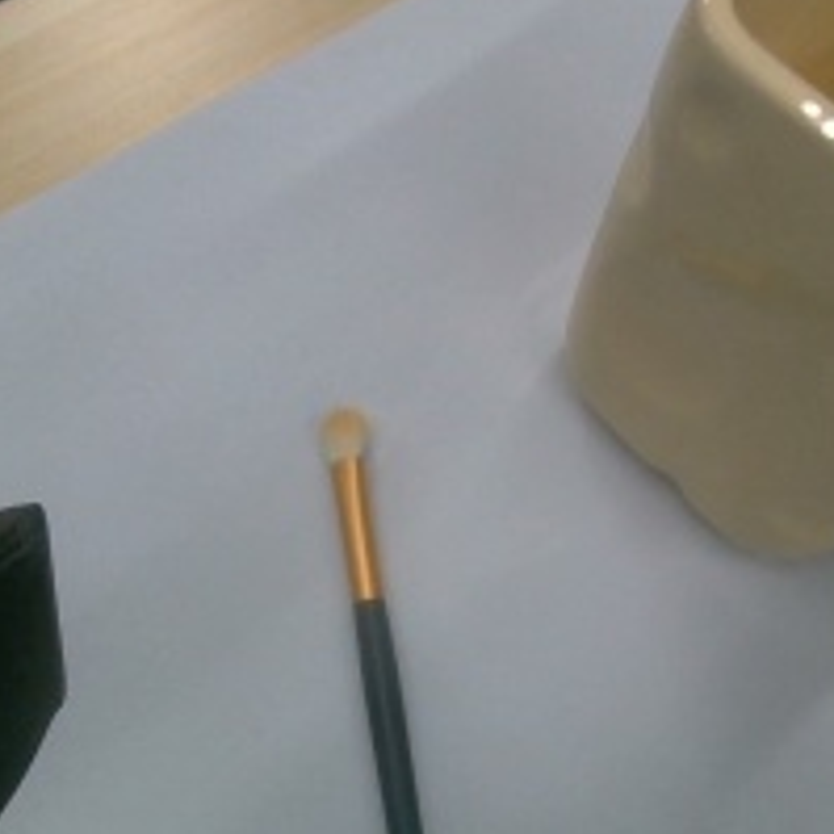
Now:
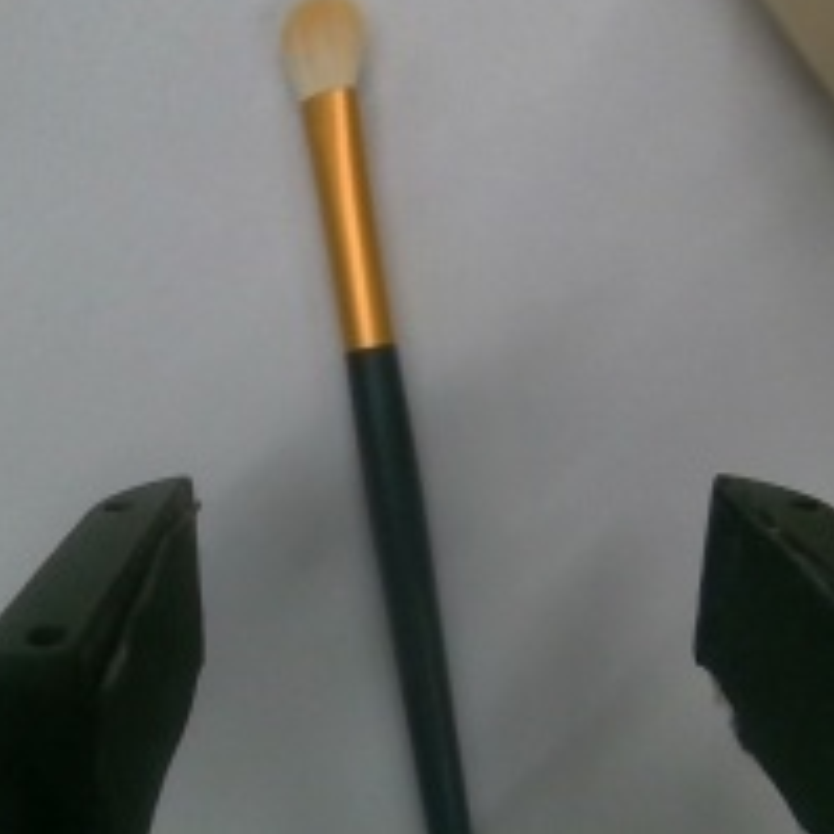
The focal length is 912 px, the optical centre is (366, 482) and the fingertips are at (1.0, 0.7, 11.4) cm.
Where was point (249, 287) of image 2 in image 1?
[294, 567]
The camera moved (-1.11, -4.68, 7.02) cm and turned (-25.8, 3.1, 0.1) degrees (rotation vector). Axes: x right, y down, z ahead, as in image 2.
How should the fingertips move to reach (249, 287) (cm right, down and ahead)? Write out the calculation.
In image 1: (294, 567)
Lens distortion: small
Without the rotation = (294, 567) rotated by (25.8, -3.1, -0.1) degrees = (237, 141)
Parallax in y = 141 - 287 = -146 px
Pixels from centre = 141 - 482 = -341 px
Depth = (focal length * move down - pixels from centre * move ahead) / parallax = (912 * (-4.68) - (-341) * 7.02) / (-146) = (-4268.16 - (-2393.82)) / (-146) = -1874.34 / (-146) = 12.8 cm
Right of the camera = (x - centre x) * depth / focal length = (249 - 366) * 12.8 / 912 = -1.6 cm
Down from the camera = (y - centre y) * depth / focal length = (287 - 482) * 12.8 / 912 = -2.7 cm
From the fingertips = (right, down, depth) - fingertips = (-1.6, -2.7, 12.8) - (1.0, 0.7, 11.4) = (-2.6, -3.4, 1.4) cm
Between the fingers? no
